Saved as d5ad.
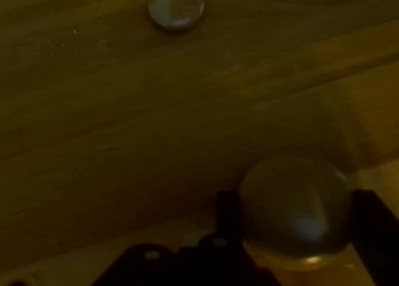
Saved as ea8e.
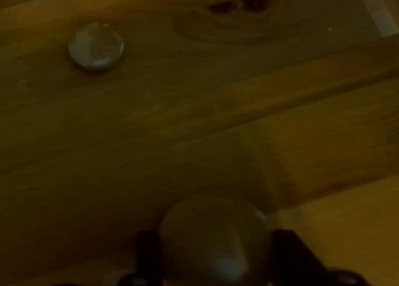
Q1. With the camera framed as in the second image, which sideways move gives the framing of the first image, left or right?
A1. left

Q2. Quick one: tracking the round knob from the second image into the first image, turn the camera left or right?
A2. right

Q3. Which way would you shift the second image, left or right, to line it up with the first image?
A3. right

